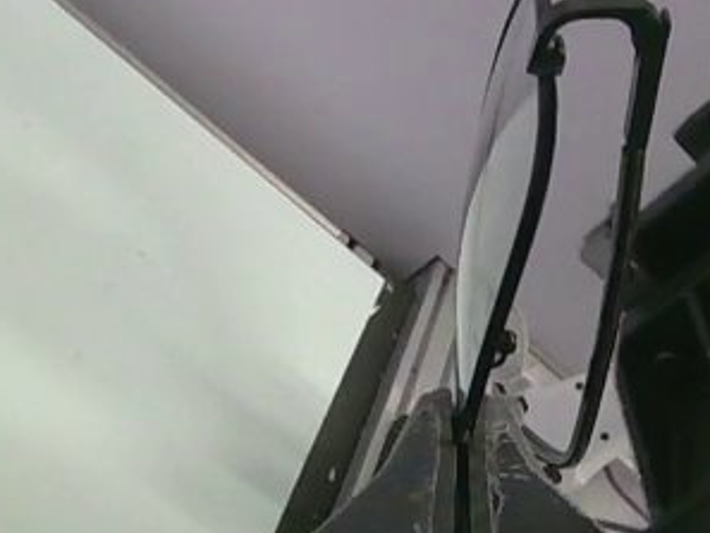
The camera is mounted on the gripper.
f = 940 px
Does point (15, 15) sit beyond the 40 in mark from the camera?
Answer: No
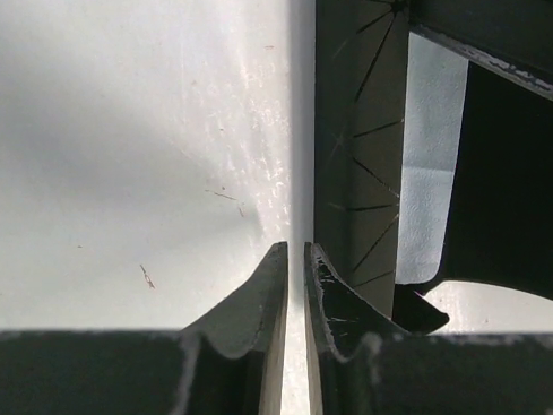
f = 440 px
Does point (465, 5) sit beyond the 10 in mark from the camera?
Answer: No
